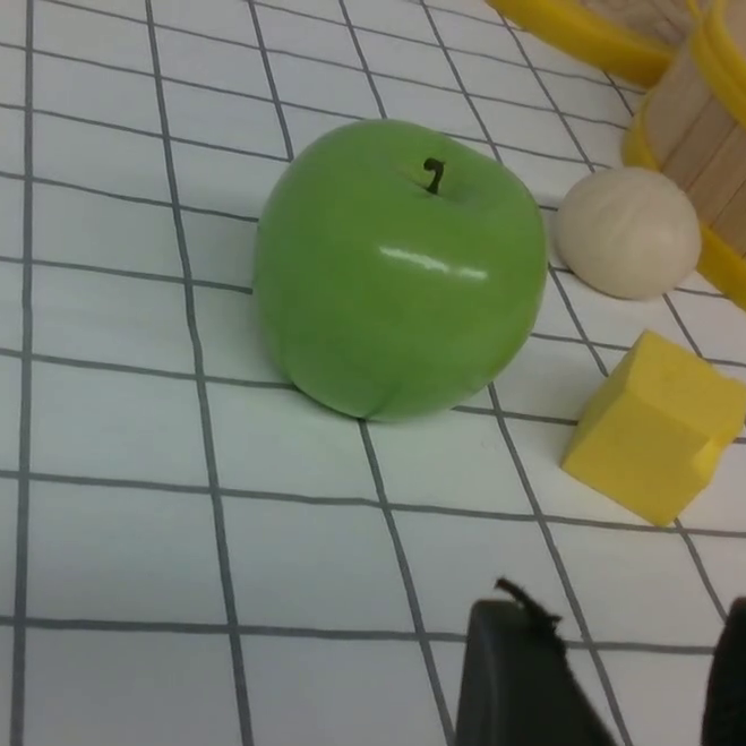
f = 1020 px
<question>Turning the picture a quarter turn clockwise, is the green apple then above or below the yellow cube at (661,420)?</question>
<answer>above</answer>
<question>If someone blew on the yellow cube at (661,420) from the side facing away from the middle of the photo, which way would it drift in the image, right or left?</question>
<answer>left</answer>
<question>A caption banner slides in from one edge of the photo. From which edge, top or bottom, must it come to cover the yellow cube at (661,420) before the green apple?</question>
<answer>bottom</answer>
